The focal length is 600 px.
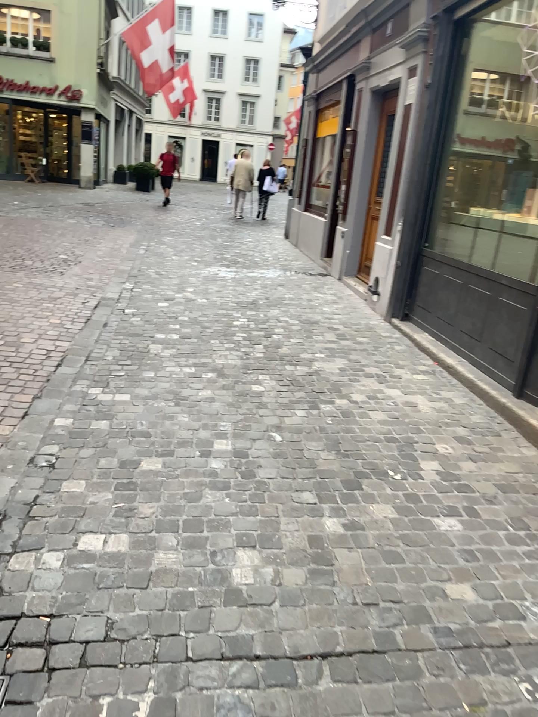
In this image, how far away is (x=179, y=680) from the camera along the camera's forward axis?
1.67 m

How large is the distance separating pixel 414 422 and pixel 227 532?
1599 millimetres

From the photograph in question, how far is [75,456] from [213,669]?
4.65 feet

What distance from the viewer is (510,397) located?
12.6 ft

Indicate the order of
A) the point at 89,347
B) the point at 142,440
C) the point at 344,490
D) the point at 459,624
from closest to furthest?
1. the point at 459,624
2. the point at 344,490
3. the point at 142,440
4. the point at 89,347

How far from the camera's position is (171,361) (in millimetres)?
4223

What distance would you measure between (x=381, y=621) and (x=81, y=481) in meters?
1.41

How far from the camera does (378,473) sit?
291cm

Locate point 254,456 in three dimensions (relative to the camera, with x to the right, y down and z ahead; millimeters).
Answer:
(-65, 529, 2980)

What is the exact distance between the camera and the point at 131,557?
2.15 metres

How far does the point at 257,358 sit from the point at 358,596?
253cm

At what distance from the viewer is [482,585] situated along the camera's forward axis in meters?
2.15

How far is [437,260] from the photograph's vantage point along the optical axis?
484 centimetres

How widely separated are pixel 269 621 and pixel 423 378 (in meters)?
2.70

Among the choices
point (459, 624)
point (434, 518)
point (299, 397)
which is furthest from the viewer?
point (299, 397)

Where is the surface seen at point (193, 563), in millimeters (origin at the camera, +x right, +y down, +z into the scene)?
(-269, 765, 2148)

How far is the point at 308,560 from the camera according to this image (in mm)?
2223

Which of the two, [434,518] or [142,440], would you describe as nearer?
[434,518]

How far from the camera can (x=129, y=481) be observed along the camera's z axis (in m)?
2.65

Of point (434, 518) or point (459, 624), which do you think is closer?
point (459, 624)

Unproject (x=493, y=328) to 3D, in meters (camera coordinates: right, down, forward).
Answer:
(1.54, -0.16, 4.08)

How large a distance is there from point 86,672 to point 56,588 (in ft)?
1.25

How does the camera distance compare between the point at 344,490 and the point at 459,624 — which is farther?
the point at 344,490
